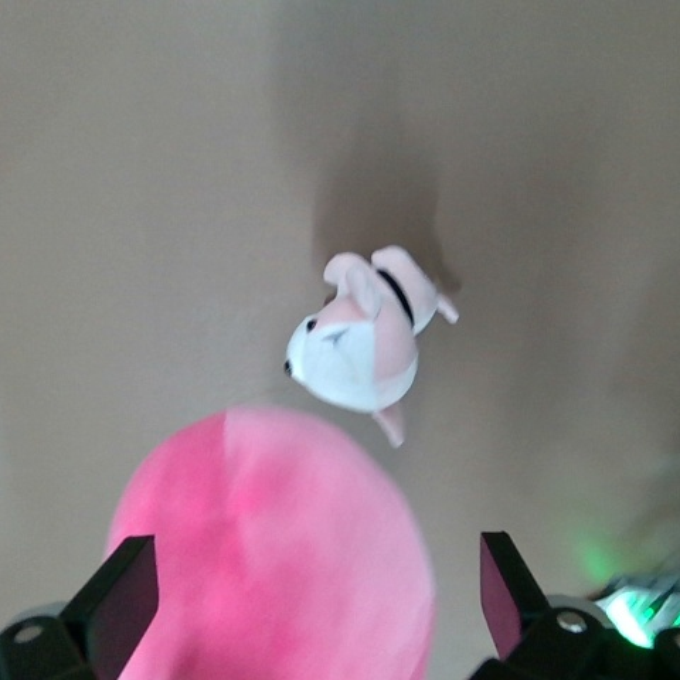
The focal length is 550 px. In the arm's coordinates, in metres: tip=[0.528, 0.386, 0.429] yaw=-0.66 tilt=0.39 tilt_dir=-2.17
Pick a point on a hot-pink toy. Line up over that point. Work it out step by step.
Hot-pink toy: at (292, 563)
Where the gripper would land: (326, 191)
Offset right in the picture ≈ -0.012 m
Offset up in the picture ≈ -0.029 m
Picture right, in the arm's axes = (cos(yaw), sin(yaw)) = (cos(-0.66), sin(-0.66)) = (0.790, -0.613)
Picture up, in the arm's axes = (-sin(yaw), cos(yaw)) = (0.613, 0.790)
Move = offset right · picture right + offset up · picture up = -0.012 · (0.790, -0.613) + (-0.029) · (0.613, 0.790) = (-0.027, -0.016) m
Target = tip + move = (0.528, 0.386) + (-0.027, -0.016) = (0.501, 0.370) m
Length of the move = √((-0.027)² + (-0.016)²) = 0.031 m
Lined up before moving (within 0.02 m)? 0.031 ≥ 0.02, so no
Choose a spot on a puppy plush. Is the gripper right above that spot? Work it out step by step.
Puppy plush: at (353, 353)
Where the gripper would land: (326, 191)
Offset right in the picture ≈ 0.019 m
Offset up in the picture ≈ -0.093 m
Picture right, in the arm's axes = (cos(yaw), sin(yaw)) = (cos(-0.66), sin(-0.66)) = (0.790, -0.613)
Picture up, in the arm's axes = (-sin(yaw), cos(yaw)) = (0.613, 0.790)
Move = offset right · picture right + offset up · picture up = 0.019 · (0.790, -0.613) + (-0.093) · (0.613, 0.790) = (-0.042, -0.085) m
Target = tip + move = (0.528, 0.386) + (-0.042, -0.085) = (0.486, 0.301) m
Length of the move = √((-0.042)² + (-0.085)²) = 0.095 m
Lined up (within 0.02 m)? 0.095 ≥ 0.02, so no
